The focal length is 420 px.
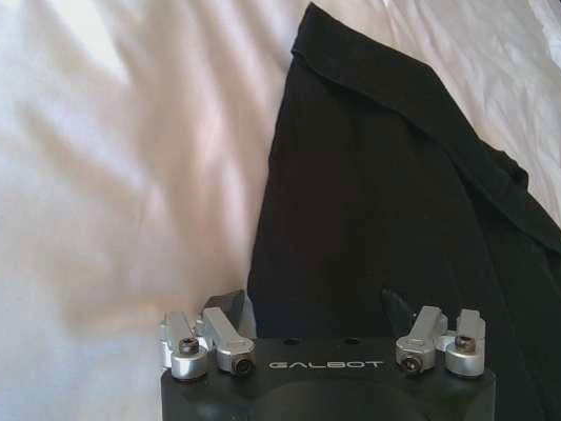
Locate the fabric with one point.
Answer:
[374,192]

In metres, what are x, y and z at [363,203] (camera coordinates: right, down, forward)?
(0.059, -0.005, 0.292)

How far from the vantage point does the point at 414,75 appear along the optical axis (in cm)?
34.0

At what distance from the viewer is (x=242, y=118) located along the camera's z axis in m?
0.257

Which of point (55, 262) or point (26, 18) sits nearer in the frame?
point (55, 262)

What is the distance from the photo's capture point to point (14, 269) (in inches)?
5.77

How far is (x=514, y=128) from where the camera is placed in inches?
23.61

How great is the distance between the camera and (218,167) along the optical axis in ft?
0.744

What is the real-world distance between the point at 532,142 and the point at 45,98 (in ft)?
2.229

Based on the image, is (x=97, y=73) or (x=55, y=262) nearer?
(x=55, y=262)

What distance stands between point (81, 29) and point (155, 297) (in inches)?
5.49

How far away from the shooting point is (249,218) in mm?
228

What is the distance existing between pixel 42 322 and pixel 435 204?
267 millimetres

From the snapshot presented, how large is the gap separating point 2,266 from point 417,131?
0.941 feet

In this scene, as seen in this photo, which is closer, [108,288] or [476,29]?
[108,288]

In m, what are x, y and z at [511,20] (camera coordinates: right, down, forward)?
(0.508, -0.419, 0.893)

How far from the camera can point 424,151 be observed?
1.071 ft

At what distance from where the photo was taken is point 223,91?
256mm
